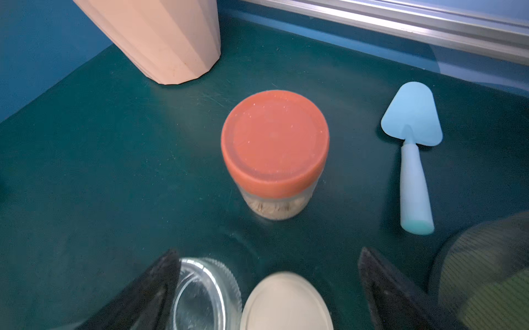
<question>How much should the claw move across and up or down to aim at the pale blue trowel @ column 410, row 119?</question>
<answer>right by 20.2 cm, up by 1.2 cm</answer>
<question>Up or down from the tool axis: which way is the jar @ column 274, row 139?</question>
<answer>up</answer>
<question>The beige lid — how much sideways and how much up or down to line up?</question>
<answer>right by 1.8 cm, down by 10.1 cm</answer>
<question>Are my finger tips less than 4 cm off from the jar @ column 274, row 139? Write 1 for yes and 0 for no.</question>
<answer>0</answer>
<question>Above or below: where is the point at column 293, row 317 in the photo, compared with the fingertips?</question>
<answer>below</answer>
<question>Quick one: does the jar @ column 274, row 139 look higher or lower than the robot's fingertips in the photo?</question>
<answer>higher</answer>
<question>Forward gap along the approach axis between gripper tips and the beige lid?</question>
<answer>3.1 cm</answer>
